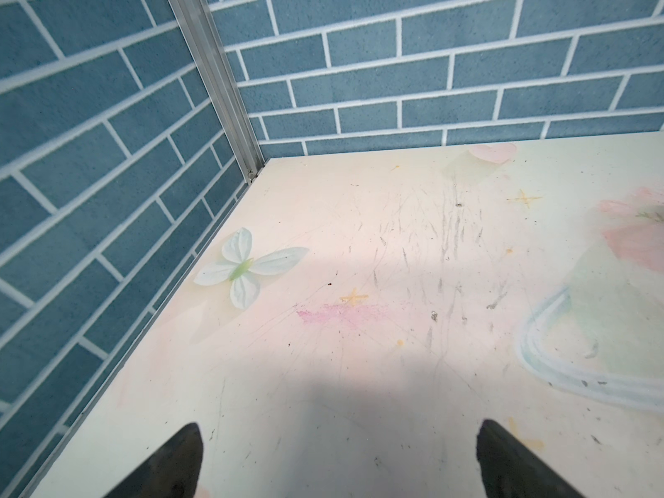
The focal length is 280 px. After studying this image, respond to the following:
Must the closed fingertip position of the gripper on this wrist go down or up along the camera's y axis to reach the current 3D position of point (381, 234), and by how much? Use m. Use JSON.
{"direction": "up", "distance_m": 0.069}

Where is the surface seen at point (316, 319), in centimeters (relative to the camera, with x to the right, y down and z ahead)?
(-1.2, 5.5, 22.7)

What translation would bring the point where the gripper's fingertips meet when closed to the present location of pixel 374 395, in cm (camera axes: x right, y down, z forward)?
(2.6, 3.4, 8.5)

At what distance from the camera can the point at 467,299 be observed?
8.37 inches

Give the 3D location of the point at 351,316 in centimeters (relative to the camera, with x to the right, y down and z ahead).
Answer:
(1.6, 5.2, 22.3)

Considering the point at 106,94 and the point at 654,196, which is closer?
the point at 654,196

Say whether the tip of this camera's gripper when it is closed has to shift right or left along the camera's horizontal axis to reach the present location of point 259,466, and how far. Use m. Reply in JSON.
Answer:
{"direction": "left", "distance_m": 0.046}

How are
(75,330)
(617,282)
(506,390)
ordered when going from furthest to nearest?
(75,330) → (617,282) → (506,390)

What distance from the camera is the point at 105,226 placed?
29.2cm

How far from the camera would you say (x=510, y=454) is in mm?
69

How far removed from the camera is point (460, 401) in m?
0.164

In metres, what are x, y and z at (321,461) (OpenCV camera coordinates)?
(-0.006, 0.117, 0.157)

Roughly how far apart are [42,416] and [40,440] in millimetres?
18

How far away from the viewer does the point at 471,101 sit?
35.7 centimetres

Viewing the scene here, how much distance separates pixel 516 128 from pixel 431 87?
0.123 m

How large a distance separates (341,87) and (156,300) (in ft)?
1.132

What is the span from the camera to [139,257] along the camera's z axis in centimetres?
32.6

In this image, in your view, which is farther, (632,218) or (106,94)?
(106,94)

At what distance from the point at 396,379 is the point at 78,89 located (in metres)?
0.362

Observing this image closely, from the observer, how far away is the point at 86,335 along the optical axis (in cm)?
27.4

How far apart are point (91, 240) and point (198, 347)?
157mm

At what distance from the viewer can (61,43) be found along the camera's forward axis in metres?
0.259

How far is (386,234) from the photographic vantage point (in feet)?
0.921

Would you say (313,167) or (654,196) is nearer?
(654,196)

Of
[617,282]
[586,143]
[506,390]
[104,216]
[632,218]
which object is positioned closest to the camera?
[506,390]

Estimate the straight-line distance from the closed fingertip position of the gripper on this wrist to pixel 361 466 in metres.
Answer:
0.086

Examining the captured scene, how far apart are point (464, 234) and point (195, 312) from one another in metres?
0.261
